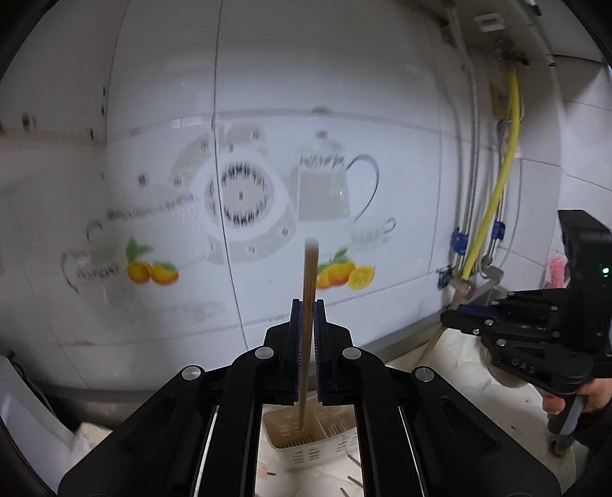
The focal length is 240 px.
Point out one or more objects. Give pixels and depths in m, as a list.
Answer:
- cream slotted utensil holder (306, 439): 0.268 m
- brown wooden chopstick (309, 306): 0.115 m

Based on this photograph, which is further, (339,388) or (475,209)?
(475,209)

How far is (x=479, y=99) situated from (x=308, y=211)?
443 mm

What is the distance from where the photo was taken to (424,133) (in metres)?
0.29

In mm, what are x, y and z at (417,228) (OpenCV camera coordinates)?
(172, -30, 346)

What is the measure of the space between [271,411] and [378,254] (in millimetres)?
260

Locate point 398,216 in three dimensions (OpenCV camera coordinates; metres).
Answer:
(0.130, -0.044, 0.323)

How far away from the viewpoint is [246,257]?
0.26 metres

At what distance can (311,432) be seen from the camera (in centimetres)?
26.4

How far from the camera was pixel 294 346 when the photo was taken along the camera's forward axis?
85mm

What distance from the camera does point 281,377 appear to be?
0.236ft

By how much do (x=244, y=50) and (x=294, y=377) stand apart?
11.22 inches

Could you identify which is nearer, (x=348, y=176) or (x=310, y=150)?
(x=310, y=150)

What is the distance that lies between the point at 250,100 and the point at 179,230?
15.5 centimetres

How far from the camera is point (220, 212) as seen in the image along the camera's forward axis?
234 mm

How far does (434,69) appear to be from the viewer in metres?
0.27

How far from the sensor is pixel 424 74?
262mm

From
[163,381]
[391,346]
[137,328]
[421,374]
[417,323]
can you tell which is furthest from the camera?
[417,323]
